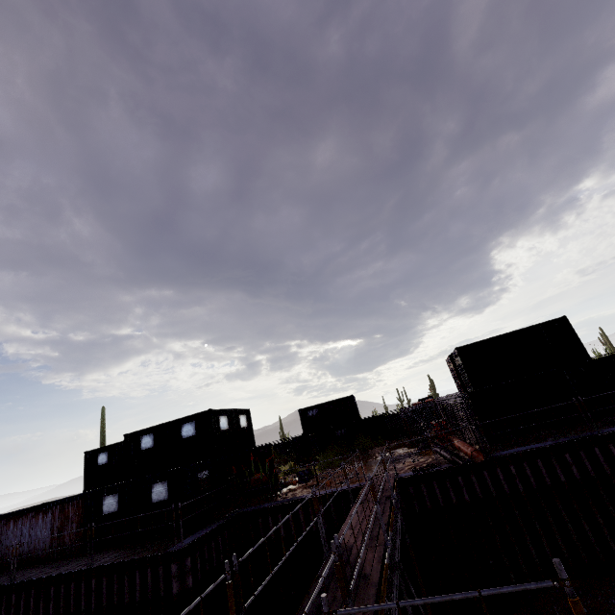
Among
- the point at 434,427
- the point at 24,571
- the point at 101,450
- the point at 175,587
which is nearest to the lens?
the point at 175,587

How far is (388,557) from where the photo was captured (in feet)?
21.0

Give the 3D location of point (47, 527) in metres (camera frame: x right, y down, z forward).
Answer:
(-13.14, 11.10, 15.55)

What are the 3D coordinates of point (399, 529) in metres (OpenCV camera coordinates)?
(2.81, 6.82, 9.42)

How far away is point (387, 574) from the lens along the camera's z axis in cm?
579

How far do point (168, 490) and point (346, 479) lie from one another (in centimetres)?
880

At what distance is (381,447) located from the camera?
2703 centimetres

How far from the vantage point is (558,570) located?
2.20 m

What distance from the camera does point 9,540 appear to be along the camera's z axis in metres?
16.0

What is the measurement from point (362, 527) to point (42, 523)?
17.5m

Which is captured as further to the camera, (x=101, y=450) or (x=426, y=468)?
(x=101, y=450)

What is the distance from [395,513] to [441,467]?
4.65 m

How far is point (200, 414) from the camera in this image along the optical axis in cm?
1770

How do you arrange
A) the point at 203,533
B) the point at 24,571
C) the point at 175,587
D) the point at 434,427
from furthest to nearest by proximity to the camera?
the point at 434,427
the point at 24,571
the point at 203,533
the point at 175,587

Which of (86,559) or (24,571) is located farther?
(24,571)

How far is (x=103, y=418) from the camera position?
30.5 meters

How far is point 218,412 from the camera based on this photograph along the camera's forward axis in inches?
722

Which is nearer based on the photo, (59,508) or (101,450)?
(59,508)

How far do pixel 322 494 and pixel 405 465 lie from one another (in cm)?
436

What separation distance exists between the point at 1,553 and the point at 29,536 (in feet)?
6.27

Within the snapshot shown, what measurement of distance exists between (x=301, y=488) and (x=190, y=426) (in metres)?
7.12

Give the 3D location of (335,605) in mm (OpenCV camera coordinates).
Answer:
(460, 4840, 4988)

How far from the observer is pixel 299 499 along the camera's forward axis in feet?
47.0
